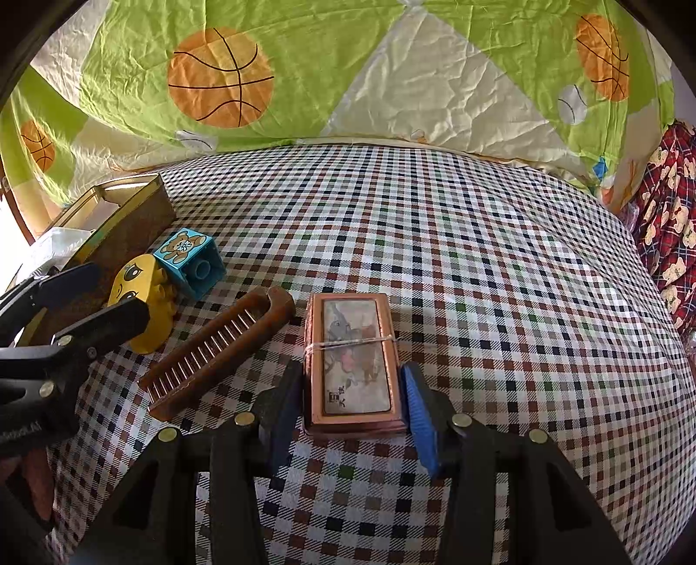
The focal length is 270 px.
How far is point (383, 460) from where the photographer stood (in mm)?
99

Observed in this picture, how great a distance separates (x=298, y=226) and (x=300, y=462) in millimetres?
166

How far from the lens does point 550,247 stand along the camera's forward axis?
0.192 meters

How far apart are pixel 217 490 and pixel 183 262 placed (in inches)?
5.14

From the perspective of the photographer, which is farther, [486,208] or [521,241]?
[486,208]

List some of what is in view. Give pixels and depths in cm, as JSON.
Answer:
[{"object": "checked tablecloth", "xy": [435, 244], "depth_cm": 18.9}, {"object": "picture lid", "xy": [353, 363], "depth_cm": 11.2}, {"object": "brown wooden comb", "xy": [218, 352], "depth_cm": 12.0}]

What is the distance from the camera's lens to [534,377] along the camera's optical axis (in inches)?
4.74

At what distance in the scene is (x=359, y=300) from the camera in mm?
135

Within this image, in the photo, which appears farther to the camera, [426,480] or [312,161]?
[312,161]

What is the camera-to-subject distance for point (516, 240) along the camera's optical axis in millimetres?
197

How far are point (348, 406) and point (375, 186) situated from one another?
8.37 inches

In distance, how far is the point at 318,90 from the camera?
0.245 metres

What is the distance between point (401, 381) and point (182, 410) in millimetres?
110

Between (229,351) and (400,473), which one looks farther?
(229,351)

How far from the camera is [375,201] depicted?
0.745 feet

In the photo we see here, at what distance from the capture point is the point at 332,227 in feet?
0.656

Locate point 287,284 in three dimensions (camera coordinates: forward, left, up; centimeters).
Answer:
(16.4, 4.0, 0.9)

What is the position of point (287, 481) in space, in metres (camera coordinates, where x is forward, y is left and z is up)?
(0.092, 0.027, -0.078)
